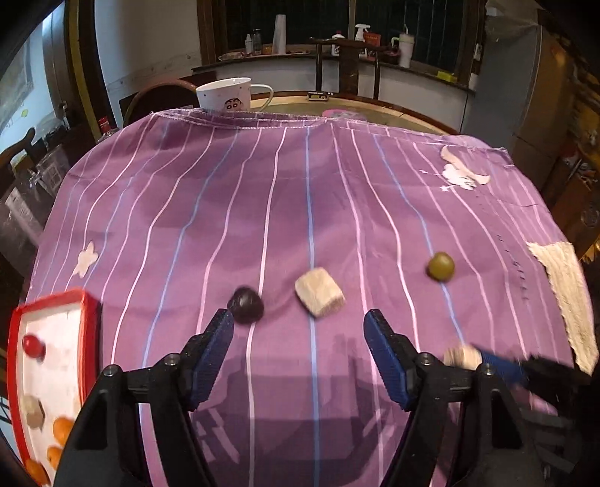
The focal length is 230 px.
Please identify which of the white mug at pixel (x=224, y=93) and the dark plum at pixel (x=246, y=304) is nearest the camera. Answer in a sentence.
In this photo, of the white mug at pixel (x=224, y=93) and the dark plum at pixel (x=246, y=304), the one closer to the camera is the dark plum.

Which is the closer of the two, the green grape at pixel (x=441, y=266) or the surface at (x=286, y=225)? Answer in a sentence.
Of the two, the green grape at pixel (x=441, y=266) and the surface at (x=286, y=225), the one nearest the camera is the green grape at pixel (x=441, y=266).

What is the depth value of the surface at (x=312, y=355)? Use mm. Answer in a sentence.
Measured from the camera, the surface at (x=312, y=355) is 152 millimetres away.

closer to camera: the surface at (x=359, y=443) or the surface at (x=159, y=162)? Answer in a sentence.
Of the surface at (x=359, y=443) and the surface at (x=159, y=162), the lower depth value goes to the surface at (x=359, y=443).

